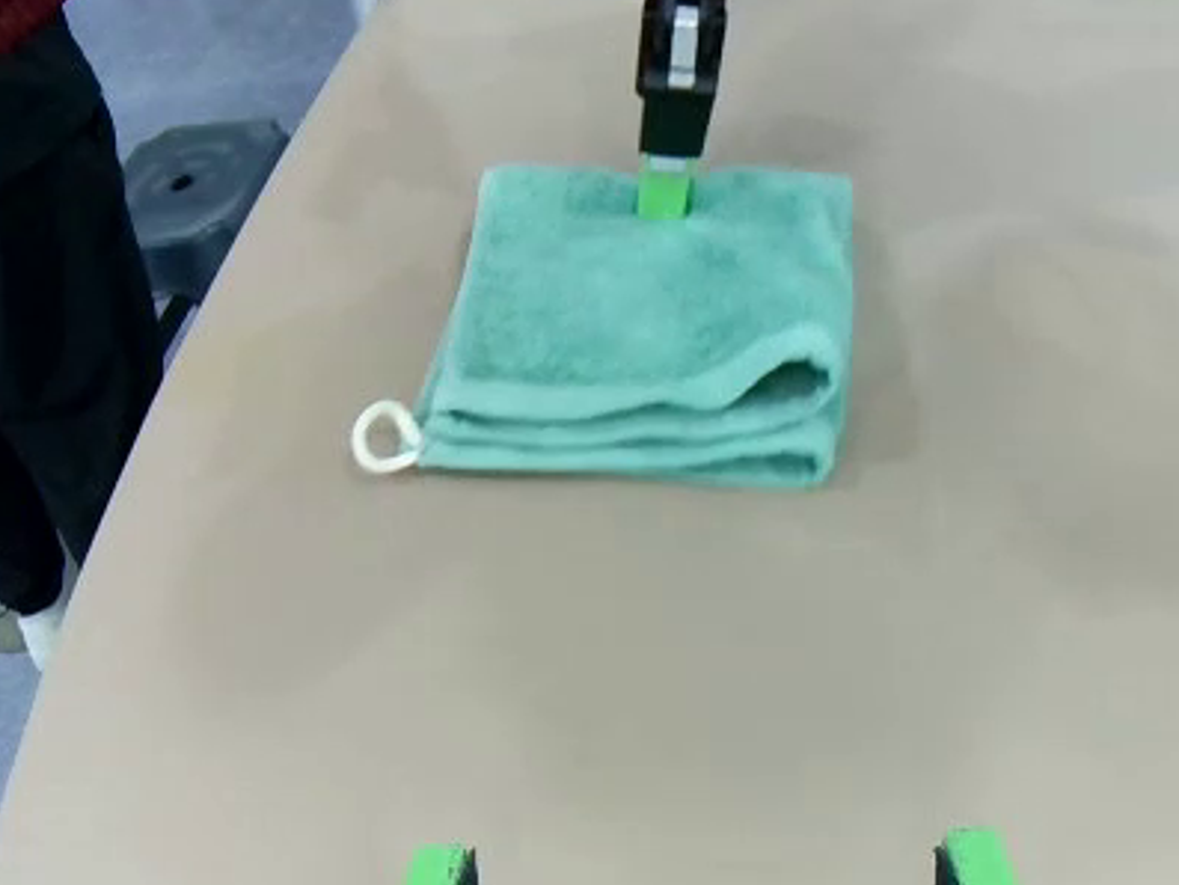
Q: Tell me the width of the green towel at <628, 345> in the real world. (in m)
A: Maybe 0.169m.
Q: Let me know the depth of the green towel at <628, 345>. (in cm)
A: Around 43.6cm.
